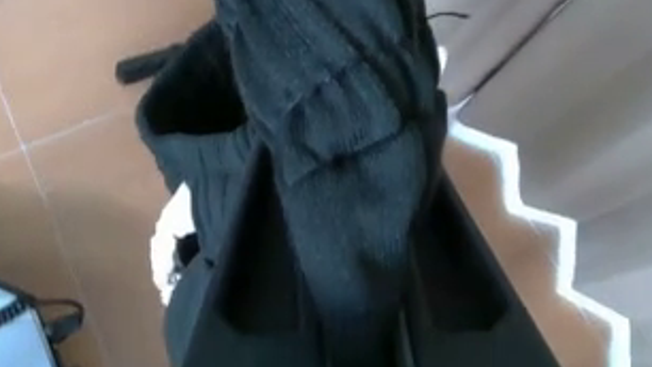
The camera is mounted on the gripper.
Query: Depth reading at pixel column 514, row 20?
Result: 1.26 m
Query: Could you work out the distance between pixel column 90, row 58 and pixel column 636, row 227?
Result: 1.06 m
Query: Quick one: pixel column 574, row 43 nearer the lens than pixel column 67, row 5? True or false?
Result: true
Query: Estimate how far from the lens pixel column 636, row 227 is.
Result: 1.22 m
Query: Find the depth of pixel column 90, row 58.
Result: 1.34 m
